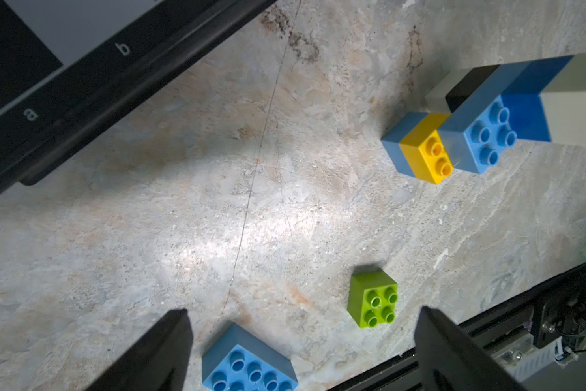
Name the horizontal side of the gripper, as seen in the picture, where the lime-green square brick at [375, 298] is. right
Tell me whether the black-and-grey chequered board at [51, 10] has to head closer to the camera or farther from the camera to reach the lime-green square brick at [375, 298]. farther
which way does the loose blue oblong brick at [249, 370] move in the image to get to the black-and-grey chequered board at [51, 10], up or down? up
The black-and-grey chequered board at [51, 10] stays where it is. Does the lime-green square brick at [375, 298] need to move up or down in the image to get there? up
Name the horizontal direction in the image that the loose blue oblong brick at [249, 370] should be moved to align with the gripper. right
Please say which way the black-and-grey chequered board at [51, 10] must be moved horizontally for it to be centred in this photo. right
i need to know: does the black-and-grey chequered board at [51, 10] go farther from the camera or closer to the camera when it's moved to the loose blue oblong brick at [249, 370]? farther
